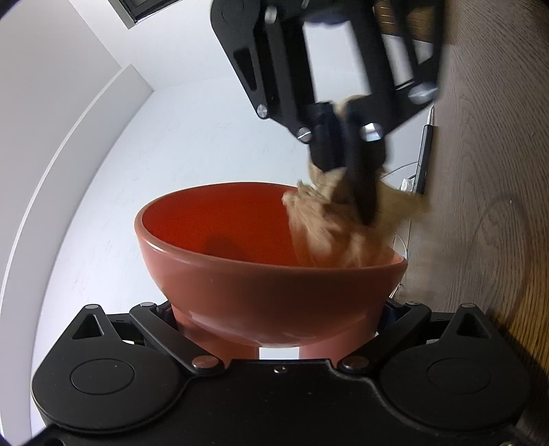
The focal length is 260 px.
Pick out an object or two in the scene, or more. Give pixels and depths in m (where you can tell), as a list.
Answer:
- dark wooden table (490, 206)
- crumpled brown paper towel (330, 234)
- pen (422, 153)
- orange-red bowl (270, 288): 0.069 m

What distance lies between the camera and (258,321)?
7.4 centimetres

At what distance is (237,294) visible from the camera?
0.07 m

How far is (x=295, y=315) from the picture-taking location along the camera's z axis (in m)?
0.07

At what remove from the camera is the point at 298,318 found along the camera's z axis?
0.241 feet
